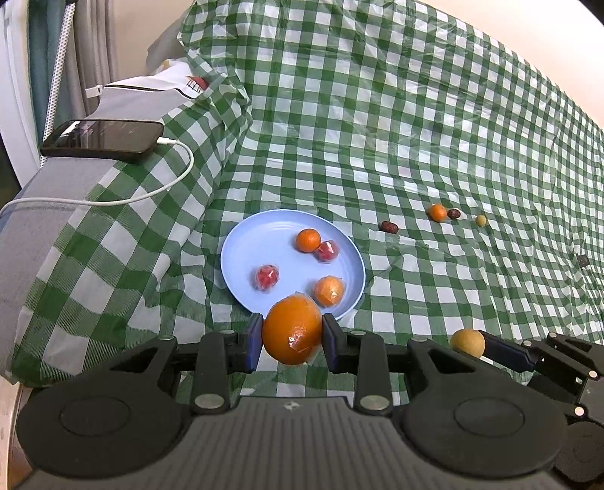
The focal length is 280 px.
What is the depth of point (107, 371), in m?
0.063
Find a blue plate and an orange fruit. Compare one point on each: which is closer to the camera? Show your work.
Blue plate: at (263, 239), depth: about 41.3 cm
Orange fruit: at (292, 325), depth: about 13.1 cm
Comparison: 13.1 < 41.3
Closer to the camera: orange fruit
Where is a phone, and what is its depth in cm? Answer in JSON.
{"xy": [87, 138], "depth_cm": 25.0}
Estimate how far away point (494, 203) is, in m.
0.604
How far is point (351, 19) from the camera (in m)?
0.466
